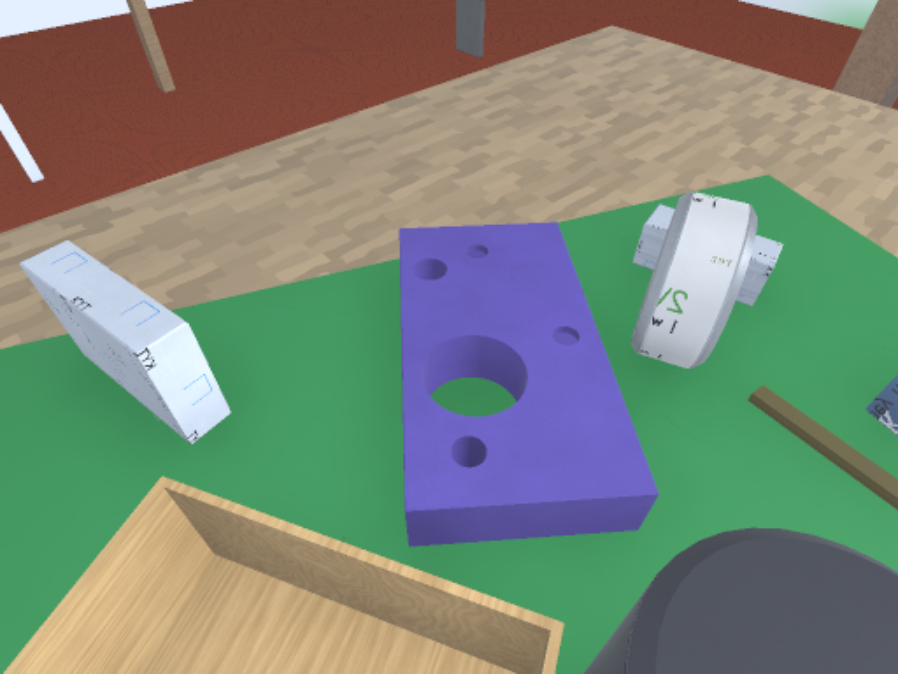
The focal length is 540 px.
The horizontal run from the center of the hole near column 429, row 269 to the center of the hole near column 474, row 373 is 0.078 metres.
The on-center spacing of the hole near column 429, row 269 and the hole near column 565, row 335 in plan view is 0.084 metres.
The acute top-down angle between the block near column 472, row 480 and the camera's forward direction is 5 deg.
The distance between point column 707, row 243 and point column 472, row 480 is 0.144 metres.
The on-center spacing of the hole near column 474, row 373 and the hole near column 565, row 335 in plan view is 0.051 metres.
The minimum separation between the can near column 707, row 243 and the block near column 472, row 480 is 0.017 metres.
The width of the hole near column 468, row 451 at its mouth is 0.015 metres.
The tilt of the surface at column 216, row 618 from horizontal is 0 deg.
